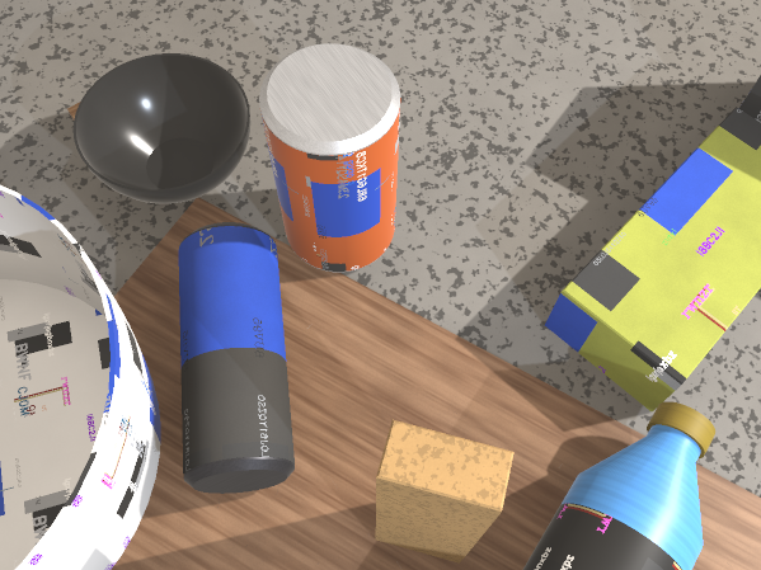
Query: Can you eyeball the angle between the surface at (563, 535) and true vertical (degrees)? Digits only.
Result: 34
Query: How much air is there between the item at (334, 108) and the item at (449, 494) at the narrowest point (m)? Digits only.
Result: 0.133
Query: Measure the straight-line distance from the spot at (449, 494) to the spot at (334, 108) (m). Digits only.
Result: 0.186
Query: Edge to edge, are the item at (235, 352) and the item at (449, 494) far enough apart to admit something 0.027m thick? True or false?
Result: True
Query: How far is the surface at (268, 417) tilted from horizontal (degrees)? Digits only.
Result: 42
